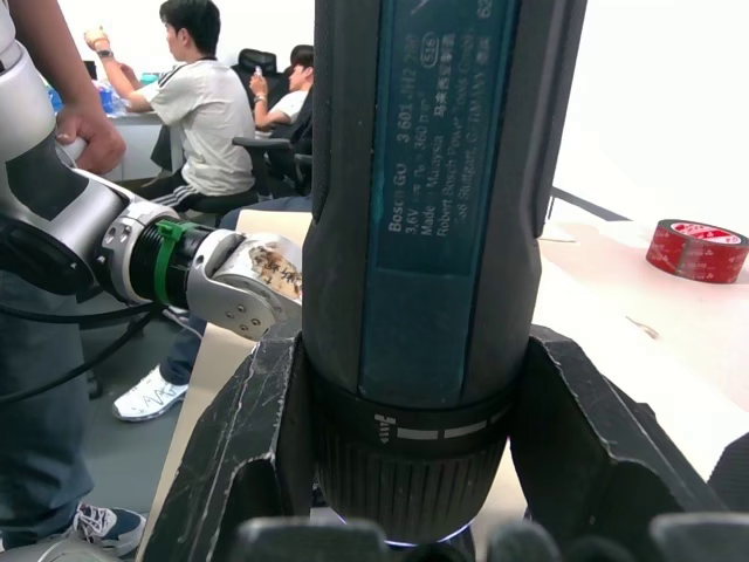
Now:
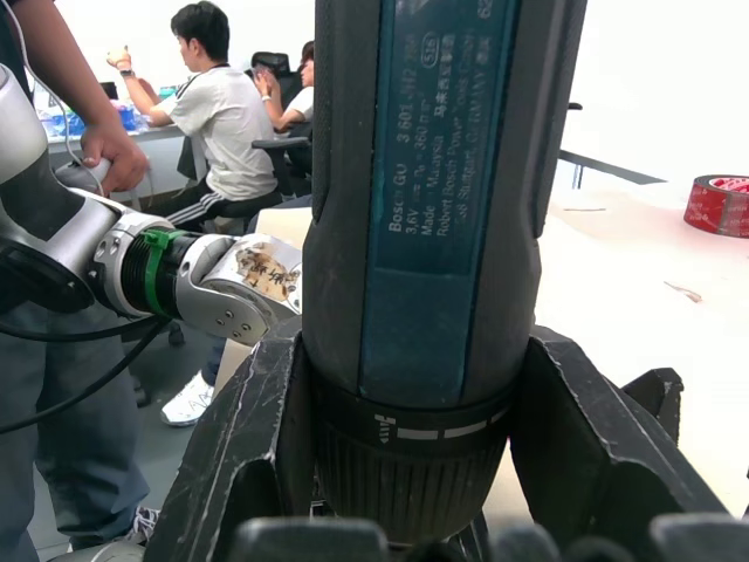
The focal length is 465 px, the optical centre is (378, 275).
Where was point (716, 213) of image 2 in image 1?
[676, 256]
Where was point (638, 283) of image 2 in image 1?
[602, 316]
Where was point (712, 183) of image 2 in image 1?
[673, 227]
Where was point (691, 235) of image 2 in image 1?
[652, 275]
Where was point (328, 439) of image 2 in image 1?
on the gripper
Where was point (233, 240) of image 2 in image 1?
moved
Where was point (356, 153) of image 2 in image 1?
on the gripper
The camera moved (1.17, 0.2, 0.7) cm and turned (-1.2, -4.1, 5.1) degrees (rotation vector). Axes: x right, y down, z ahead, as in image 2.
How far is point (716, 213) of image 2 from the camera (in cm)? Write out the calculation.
Same point in image 1: (676, 256)
Lens distortion: small
Without the rotation = (676, 256) rotated by (1.2, 4.1, -5.1) degrees = (722, 216)
Shift in x = 722 − 716 = 6 px, too small to triangulate
Depth ≈ 52.6 cm
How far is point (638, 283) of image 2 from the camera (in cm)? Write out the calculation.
Same point in image 1: (602, 316)
Lens distortion: small
Without the rotation = (602, 316) rotated by (1.2, 4.1, -5.1) degrees = (647, 285)
Shift in x = 647 − 638 = 9 px, too small to triangulate
Depth ≈ 41.4 cm
